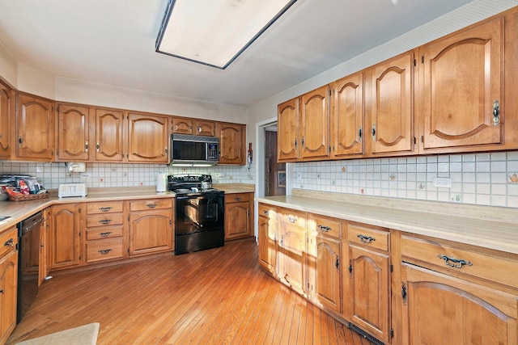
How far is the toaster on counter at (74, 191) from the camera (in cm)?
291.4
